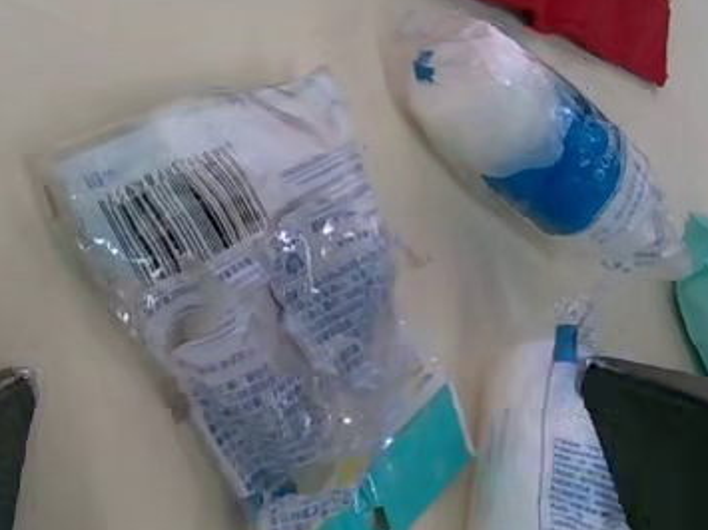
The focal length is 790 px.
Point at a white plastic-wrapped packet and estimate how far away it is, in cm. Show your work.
Position in the image: (517, 132)
Opposite edges: (502, 202), (583, 96)
Apparent size = √((583 − 502)² + (202 − 96)²) = 133 px
Physical size ≈ 3.1 cm
Depth = focal length × physical size / apparent size = 790 × 3.1 / 133 = 18.4 cm
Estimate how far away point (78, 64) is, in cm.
12.0
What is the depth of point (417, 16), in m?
0.199
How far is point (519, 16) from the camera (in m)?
0.237
